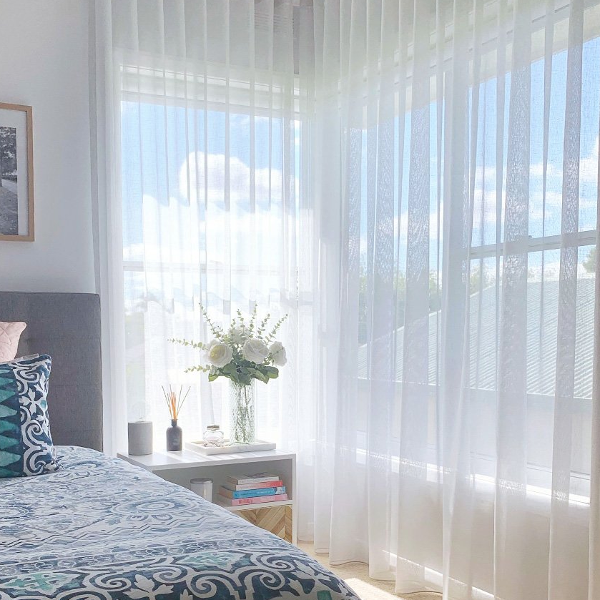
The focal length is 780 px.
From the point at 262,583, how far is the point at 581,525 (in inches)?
58.8

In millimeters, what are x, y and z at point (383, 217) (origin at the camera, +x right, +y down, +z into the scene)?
(351, -348, 3310)

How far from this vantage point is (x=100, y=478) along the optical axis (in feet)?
7.30

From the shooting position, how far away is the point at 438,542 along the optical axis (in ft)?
10.2

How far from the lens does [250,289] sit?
3712mm

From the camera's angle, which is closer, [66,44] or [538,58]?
[538,58]

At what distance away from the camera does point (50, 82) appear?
341 cm

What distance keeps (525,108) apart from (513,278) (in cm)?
57

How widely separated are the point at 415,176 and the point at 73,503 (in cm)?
189

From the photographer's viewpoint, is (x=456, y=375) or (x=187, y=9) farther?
(x=187, y=9)

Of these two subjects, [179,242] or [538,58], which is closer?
[538,58]

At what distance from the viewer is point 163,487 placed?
211cm

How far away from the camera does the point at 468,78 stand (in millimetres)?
2949

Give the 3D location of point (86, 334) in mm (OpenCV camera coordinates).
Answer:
(-897, 144, 3234)

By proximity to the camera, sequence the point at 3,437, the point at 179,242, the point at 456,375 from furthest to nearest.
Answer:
the point at 179,242
the point at 456,375
the point at 3,437

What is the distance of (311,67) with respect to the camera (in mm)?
3876

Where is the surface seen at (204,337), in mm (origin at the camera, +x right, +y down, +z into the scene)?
(-444, 172, 3576)

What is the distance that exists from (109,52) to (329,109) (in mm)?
1055

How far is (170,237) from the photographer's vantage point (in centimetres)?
353

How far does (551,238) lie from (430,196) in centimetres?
63

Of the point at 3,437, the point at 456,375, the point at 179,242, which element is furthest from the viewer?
the point at 179,242

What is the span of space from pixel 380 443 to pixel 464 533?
1.90 feet

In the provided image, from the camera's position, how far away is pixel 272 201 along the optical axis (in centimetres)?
378
